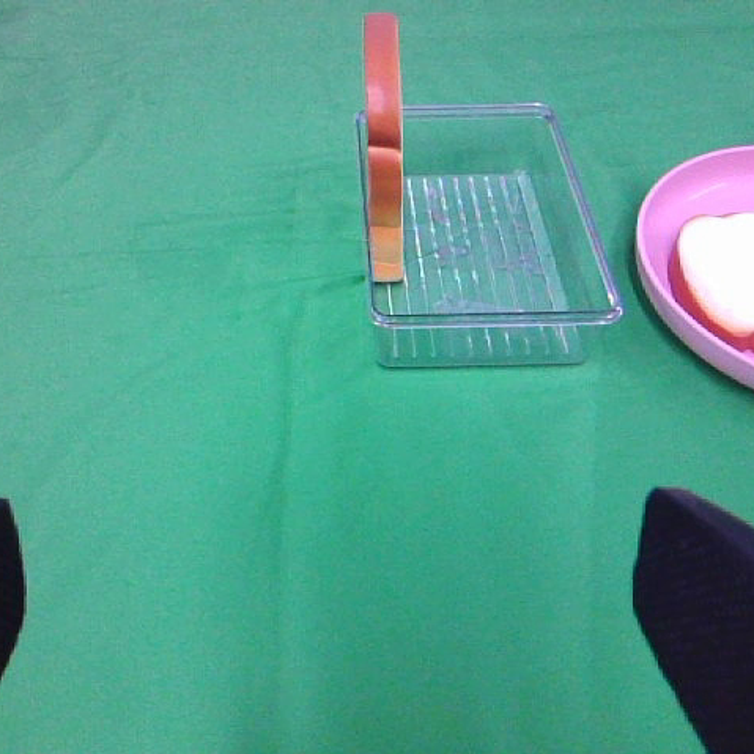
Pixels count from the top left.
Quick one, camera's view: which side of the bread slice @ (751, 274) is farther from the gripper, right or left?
right
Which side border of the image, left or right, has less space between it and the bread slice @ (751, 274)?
right
